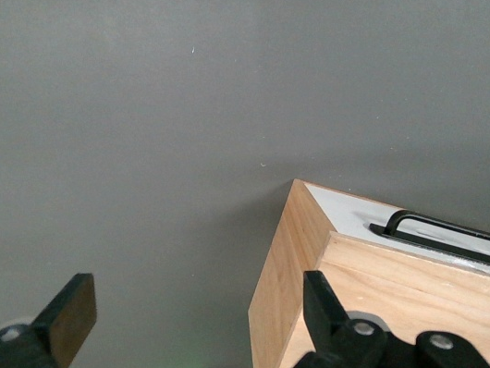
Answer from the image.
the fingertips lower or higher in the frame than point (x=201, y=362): higher
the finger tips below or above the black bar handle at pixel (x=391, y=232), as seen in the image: below
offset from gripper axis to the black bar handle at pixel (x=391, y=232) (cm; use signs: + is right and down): (20.8, 4.5)
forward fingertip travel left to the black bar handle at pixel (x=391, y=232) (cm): 25.1
